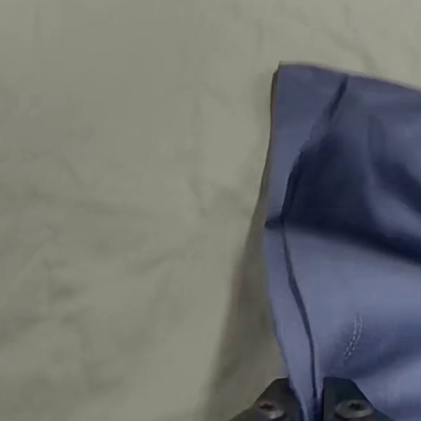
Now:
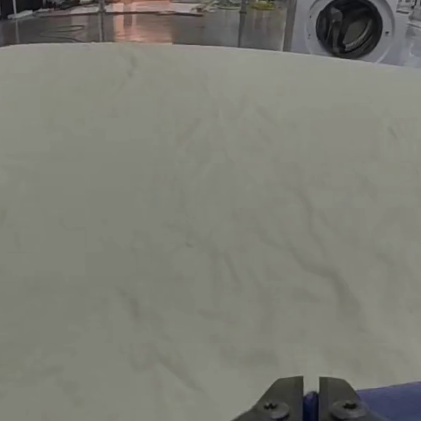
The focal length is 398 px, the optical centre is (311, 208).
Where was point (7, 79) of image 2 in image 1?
out of view
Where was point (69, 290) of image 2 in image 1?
[124, 45]
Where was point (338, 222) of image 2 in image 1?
[372, 24]
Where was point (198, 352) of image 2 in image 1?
[235, 87]
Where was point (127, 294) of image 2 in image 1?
[177, 48]
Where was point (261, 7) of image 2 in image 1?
out of view
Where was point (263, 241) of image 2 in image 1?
[303, 26]
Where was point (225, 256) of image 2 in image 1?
[268, 31]
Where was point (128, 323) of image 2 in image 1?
[175, 65]
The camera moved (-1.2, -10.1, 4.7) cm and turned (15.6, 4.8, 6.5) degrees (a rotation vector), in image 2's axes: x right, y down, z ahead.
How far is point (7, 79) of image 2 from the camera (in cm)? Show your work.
Same point in image 1: out of view, so can't triangulate
Estimated depth ≈ 60.7 cm
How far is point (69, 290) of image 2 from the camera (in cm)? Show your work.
Same point in image 1: (124, 45)
Lens distortion: too large to triangulate
Estimated depth ≈ 27.0 cm
